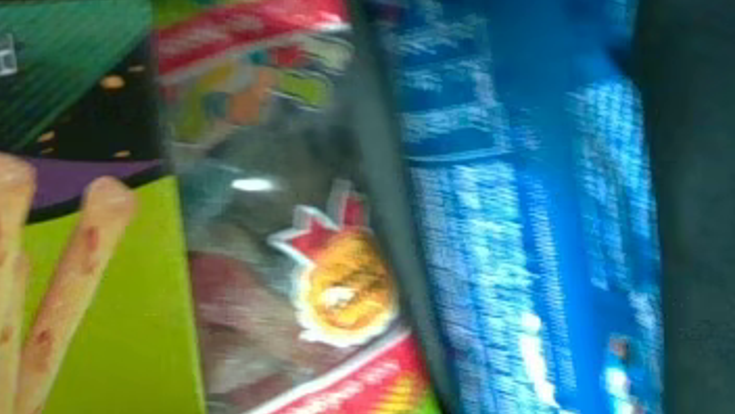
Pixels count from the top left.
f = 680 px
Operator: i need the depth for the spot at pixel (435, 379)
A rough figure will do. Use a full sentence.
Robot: The distance between the lens and the spot at pixel (435, 379) is 6 in.
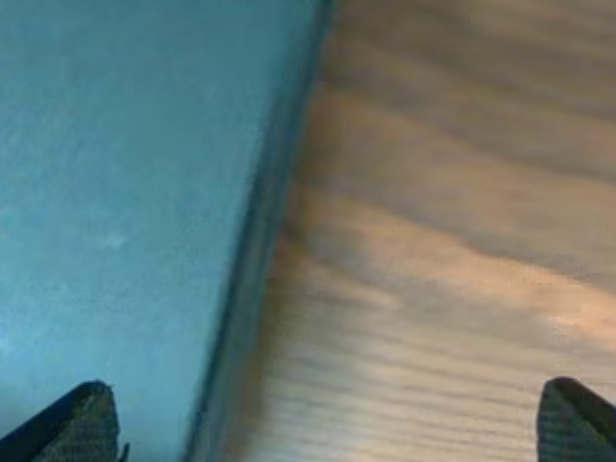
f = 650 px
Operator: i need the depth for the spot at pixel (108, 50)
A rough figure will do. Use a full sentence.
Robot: The distance between the lens and the spot at pixel (108, 50) is 6 in.
